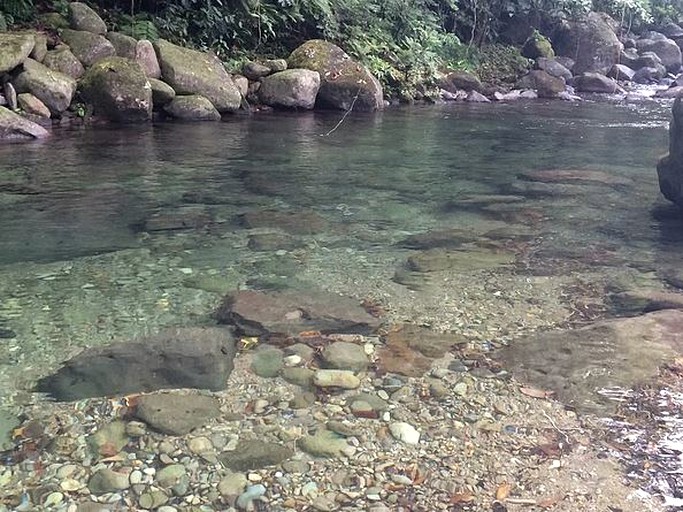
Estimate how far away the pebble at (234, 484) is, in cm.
249.6
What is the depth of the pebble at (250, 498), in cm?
244.3
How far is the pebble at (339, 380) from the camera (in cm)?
325.6
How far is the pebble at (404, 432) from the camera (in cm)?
283.4
